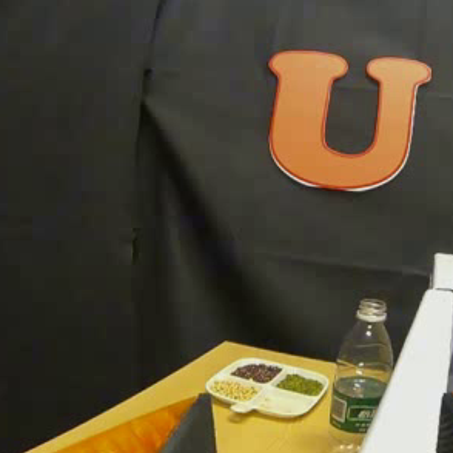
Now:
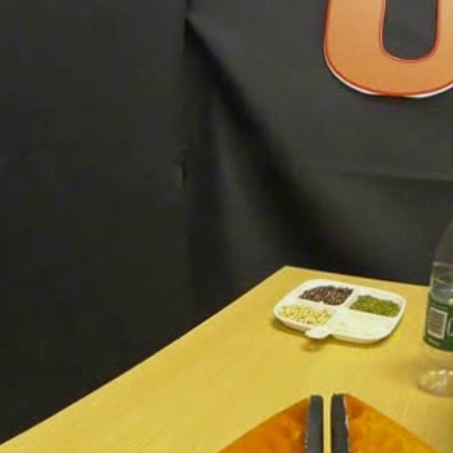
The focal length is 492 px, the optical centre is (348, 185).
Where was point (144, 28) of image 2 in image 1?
[102, 109]
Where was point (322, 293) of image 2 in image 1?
[253, 371]
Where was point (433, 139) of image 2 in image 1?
[366, 230]
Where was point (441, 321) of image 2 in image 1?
[342, 408]
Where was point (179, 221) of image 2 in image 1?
[128, 291]
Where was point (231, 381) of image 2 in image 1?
hidden
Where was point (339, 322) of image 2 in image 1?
[264, 398]
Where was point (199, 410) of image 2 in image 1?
out of view
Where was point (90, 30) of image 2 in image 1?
[52, 110]
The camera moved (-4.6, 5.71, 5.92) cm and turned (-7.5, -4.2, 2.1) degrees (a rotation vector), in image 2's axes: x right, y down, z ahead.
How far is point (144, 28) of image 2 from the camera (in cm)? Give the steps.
Same point in image 1: (102, 109)
Lens distortion: too large to triangulate
Depth: about 73.8 cm
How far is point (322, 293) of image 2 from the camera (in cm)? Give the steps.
Same point in image 1: (253, 371)
Lens distortion: too large to triangulate
Depth: about 62.1 cm
